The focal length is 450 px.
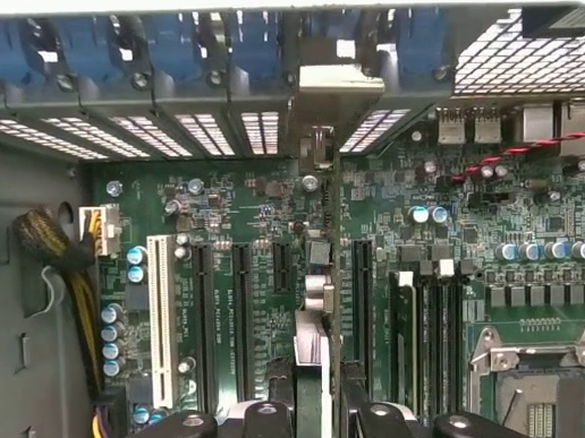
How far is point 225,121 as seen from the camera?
0.15m

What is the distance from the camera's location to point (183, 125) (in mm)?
150

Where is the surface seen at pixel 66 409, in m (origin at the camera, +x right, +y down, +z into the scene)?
(-0.106, 0.089, 0.201)

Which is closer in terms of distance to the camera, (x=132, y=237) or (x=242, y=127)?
(x=242, y=127)

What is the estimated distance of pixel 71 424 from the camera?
0.20 meters

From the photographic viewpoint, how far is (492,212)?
23.4cm

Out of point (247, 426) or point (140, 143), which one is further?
point (140, 143)

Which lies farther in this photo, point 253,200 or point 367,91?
point 253,200

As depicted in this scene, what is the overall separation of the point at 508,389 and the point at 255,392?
133 millimetres

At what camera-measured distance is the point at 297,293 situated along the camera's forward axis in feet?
0.75

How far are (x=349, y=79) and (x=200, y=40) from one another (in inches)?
1.59

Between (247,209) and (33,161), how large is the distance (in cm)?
9.8

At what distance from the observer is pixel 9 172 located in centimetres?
16.7

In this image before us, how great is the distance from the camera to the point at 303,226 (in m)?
0.23

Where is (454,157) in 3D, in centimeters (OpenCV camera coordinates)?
(8.3, -3.1, 23.3)

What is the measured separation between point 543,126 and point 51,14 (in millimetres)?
202

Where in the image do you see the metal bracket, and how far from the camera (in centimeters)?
[336, 77], 11.8 centimeters

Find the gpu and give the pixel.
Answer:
(310, 417)

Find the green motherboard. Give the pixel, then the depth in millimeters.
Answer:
[265, 248], 229 millimeters

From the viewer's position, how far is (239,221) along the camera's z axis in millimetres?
229
